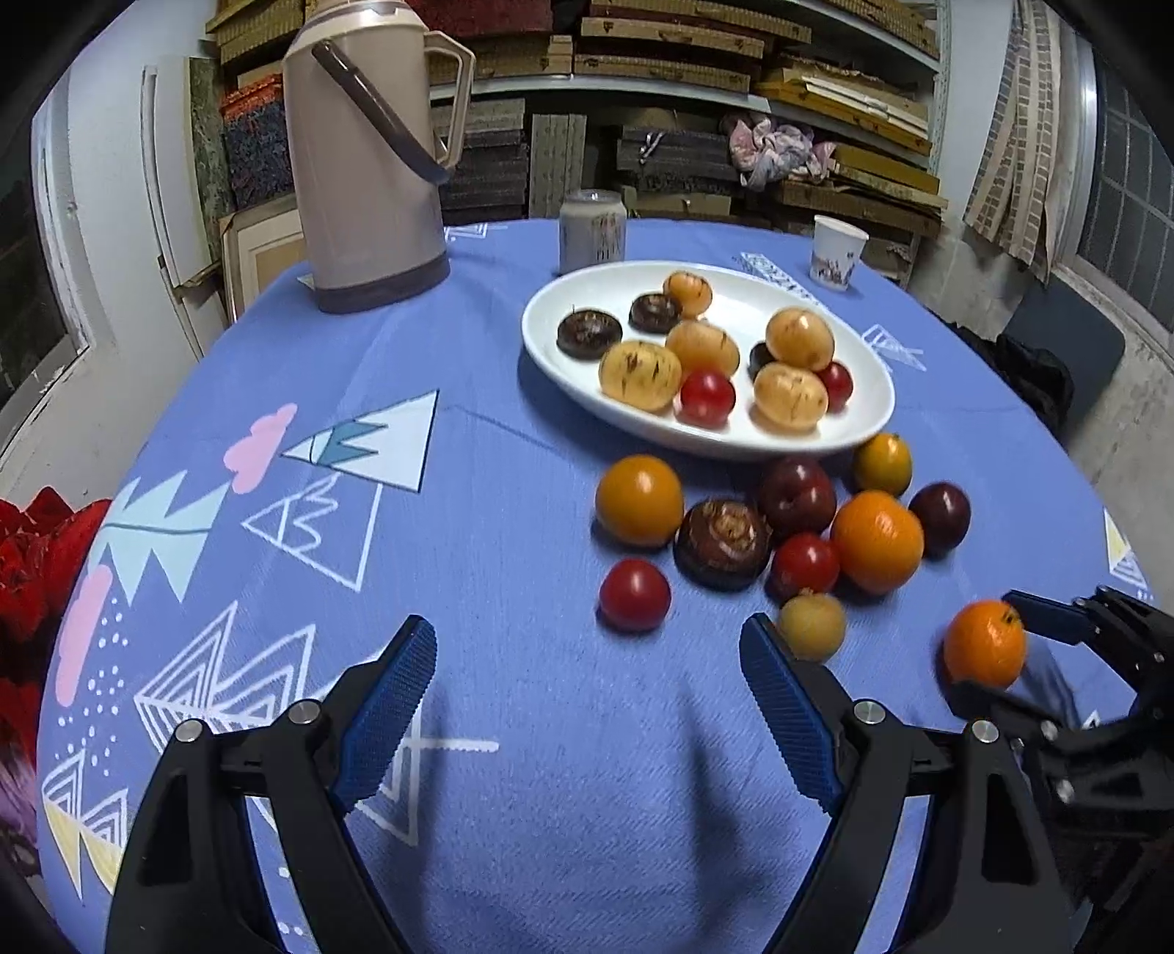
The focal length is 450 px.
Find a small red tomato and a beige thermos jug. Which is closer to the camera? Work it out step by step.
Small red tomato: at (633, 594), depth: about 16.3 cm
Beige thermos jug: at (368, 157), depth: about 27.9 cm
Depths: 16.3 < 27.9
Closer: small red tomato
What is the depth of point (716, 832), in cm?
12.0
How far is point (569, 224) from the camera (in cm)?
36.6
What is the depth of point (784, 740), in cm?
8.2
